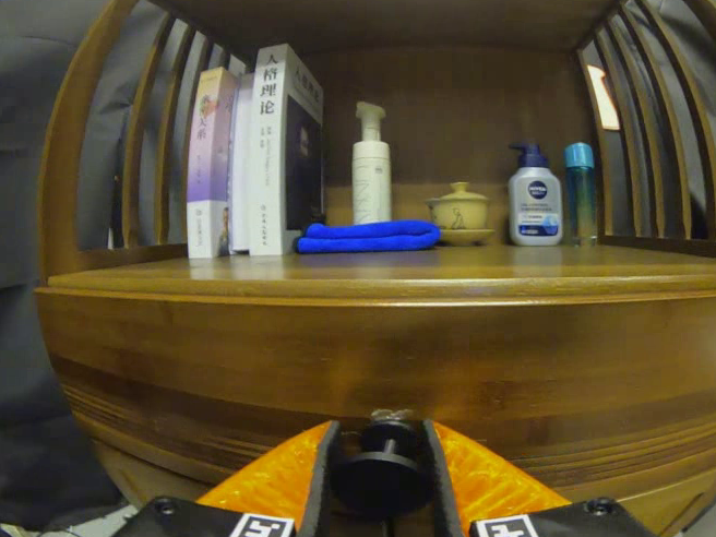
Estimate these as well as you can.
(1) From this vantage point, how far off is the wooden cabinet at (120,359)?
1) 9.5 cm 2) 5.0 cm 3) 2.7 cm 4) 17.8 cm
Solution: 4
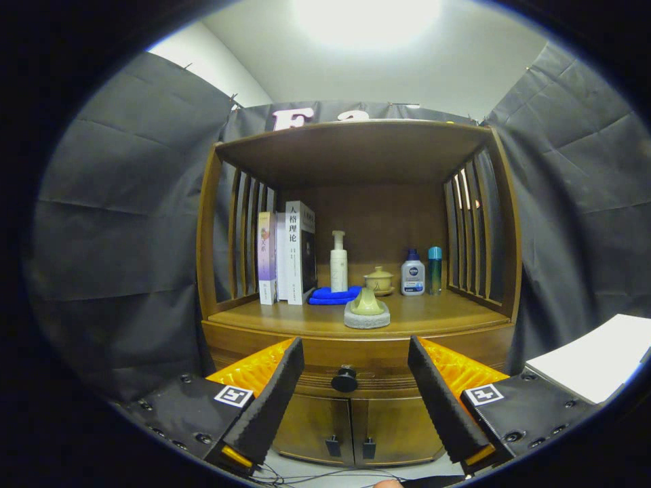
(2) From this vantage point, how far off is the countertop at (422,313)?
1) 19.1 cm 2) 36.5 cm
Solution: 2
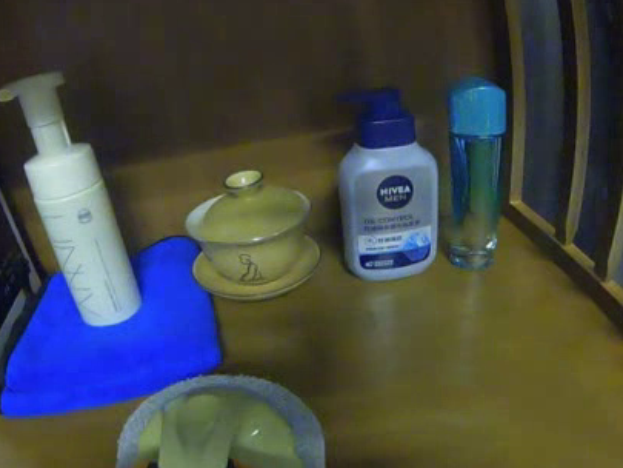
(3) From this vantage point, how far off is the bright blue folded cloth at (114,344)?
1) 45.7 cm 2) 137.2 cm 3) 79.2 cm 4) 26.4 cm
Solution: 4
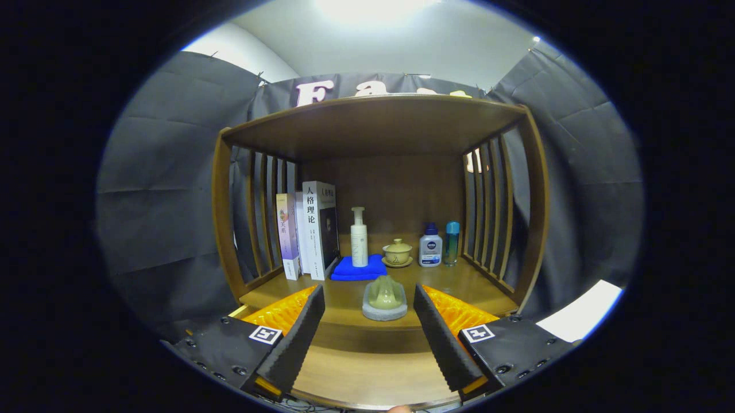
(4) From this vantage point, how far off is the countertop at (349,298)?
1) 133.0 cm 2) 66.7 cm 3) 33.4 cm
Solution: 3
